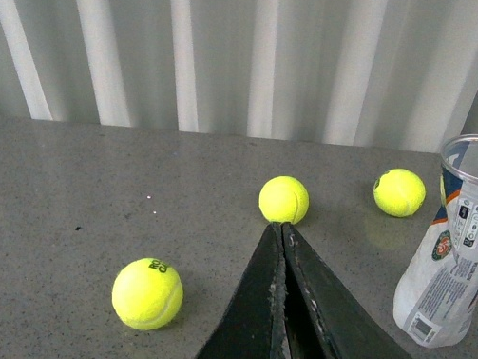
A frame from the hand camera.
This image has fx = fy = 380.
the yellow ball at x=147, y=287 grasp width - 2.6 inches
